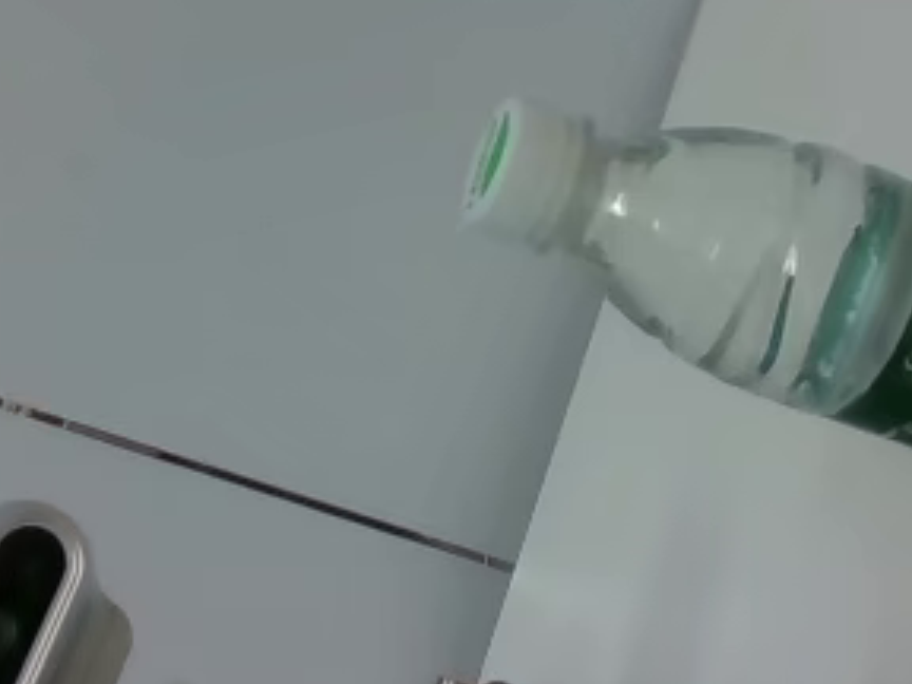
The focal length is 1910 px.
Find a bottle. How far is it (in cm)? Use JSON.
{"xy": [824, 283], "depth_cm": 42.5}
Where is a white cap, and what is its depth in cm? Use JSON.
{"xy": [527, 163], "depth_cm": 41.7}
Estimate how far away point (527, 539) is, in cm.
86.3
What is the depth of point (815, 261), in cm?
42.5
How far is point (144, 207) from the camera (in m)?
0.848
